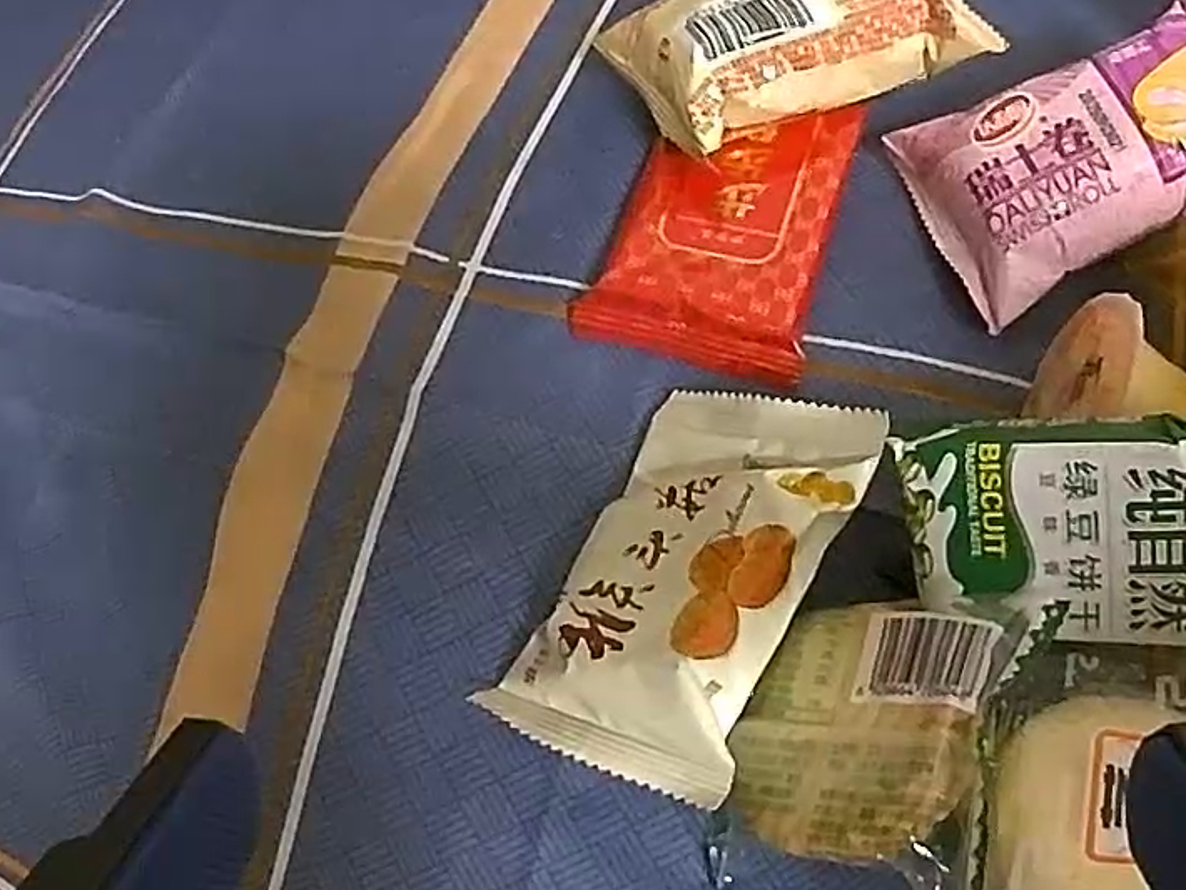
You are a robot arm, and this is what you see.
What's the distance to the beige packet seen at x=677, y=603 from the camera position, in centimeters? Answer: About 19 cm
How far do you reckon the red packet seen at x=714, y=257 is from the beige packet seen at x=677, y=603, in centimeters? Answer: About 10 cm
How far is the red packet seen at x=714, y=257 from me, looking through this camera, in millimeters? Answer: About 256 mm
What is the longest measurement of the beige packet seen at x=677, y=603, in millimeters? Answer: About 87 mm
